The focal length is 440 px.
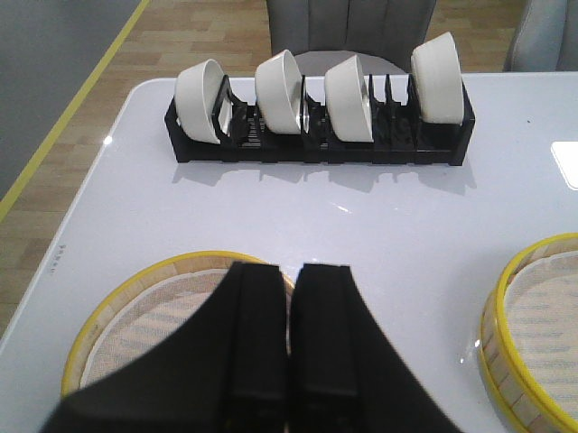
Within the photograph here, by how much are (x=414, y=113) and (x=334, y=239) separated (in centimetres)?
23.3

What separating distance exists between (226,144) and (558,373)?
1.509 feet

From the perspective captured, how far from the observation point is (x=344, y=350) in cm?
8.2

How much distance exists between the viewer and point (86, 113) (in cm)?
216.7

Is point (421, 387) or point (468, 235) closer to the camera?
point (421, 387)

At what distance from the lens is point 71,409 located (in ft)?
0.20

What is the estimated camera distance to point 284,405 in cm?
7.1

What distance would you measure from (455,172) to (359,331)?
21.98 inches

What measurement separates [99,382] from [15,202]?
6.591 ft

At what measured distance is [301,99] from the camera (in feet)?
2.10

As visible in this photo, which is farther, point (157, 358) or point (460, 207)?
point (460, 207)

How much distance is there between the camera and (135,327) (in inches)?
17.23

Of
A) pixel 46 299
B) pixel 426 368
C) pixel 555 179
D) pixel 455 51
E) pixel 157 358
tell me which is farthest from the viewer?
pixel 555 179

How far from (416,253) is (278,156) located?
0.23 metres

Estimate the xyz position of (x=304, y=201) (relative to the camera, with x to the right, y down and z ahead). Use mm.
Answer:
(20, 7, 580)

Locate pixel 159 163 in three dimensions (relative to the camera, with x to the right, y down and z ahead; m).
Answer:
(-0.189, -0.048, 0.644)

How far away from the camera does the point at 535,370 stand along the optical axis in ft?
1.27

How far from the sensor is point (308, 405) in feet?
0.24

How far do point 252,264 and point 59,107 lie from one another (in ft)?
7.67

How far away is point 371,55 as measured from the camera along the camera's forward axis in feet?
3.98

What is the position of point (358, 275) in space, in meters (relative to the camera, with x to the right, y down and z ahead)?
(0.077, 0.089, 0.497)

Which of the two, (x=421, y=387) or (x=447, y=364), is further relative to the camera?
(x=447, y=364)

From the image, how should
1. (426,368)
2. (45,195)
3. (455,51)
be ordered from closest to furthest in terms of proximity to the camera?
(426,368), (455,51), (45,195)
